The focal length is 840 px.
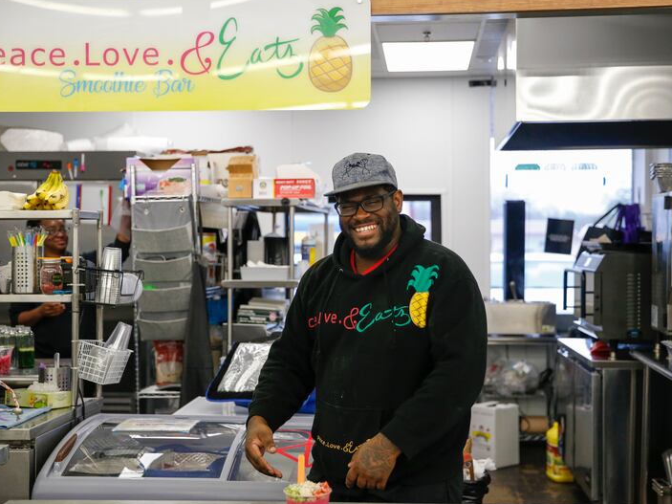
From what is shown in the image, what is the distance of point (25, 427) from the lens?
3.18 metres

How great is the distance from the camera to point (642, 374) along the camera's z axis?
494 cm

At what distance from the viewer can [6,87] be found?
3560 mm

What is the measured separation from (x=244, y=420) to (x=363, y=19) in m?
1.75

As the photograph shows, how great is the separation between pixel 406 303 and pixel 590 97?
2591mm

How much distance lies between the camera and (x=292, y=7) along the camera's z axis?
137 inches

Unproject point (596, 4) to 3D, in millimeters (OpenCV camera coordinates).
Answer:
(1033, -983, 3329)

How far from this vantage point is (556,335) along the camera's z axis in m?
7.68

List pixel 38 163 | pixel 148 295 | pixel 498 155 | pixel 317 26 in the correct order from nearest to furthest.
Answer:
pixel 317 26 → pixel 148 295 → pixel 38 163 → pixel 498 155

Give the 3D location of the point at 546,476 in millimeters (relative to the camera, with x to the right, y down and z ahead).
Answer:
(1574, 1682, 6277)

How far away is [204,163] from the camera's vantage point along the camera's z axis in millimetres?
6344

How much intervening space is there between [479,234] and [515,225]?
1.24ft

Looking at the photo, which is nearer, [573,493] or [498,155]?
[573,493]

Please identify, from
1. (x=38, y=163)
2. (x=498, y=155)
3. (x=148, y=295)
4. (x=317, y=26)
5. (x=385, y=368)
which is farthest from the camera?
(x=498, y=155)

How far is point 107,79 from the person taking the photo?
3525 mm

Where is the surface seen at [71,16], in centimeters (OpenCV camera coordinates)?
(-111, -99, 353)

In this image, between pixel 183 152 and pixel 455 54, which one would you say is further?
pixel 455 54

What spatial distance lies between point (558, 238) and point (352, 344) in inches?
235

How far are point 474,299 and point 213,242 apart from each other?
154 inches

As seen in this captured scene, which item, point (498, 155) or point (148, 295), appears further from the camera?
point (498, 155)

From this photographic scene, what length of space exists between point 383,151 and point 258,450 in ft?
21.2

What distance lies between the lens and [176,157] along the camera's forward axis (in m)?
5.88

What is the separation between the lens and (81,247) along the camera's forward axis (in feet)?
22.0
